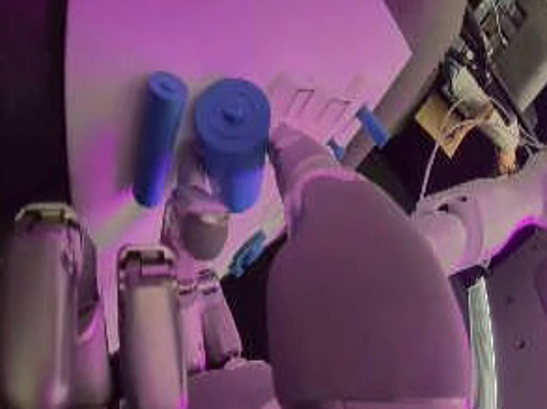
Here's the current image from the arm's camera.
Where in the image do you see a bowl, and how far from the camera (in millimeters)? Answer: I can't find the bowl in this picture.
